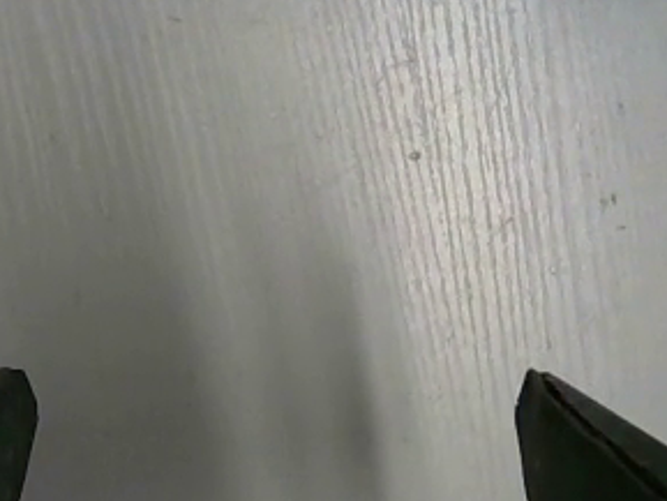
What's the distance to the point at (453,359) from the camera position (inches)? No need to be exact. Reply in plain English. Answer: Measured from the camera, the point at (453,359) is 10 inches away.
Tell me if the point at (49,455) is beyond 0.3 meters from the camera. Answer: No
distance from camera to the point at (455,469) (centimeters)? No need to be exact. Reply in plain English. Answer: Relative to the camera, the point at (455,469) sits at a depth of 25 centimeters.
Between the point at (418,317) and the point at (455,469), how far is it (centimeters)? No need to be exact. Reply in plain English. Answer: As the crow flies, the point at (455,469) to the point at (418,317) is 4 centimeters.
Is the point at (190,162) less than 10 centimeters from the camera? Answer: No
